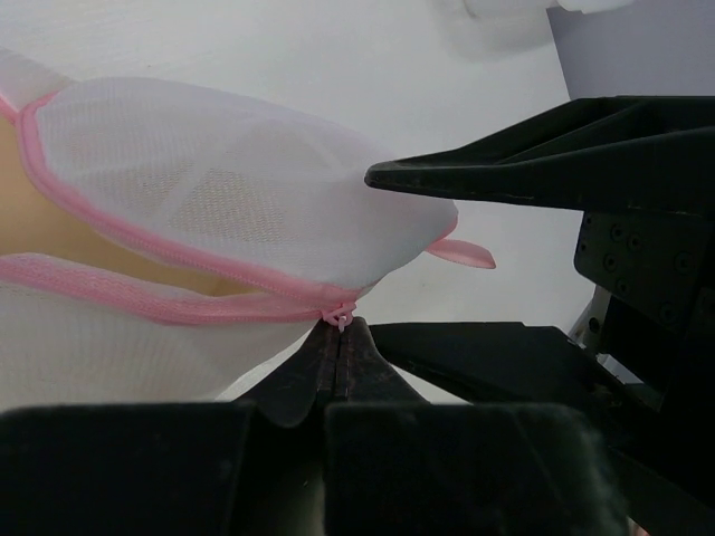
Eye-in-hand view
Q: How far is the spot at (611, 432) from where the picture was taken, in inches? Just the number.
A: 4.3
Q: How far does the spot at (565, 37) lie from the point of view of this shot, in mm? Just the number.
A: 615
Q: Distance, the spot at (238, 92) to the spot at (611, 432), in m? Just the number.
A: 0.280
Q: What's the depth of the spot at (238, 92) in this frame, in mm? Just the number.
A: 288
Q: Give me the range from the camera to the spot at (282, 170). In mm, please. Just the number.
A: 176
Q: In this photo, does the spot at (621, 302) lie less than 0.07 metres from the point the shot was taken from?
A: no
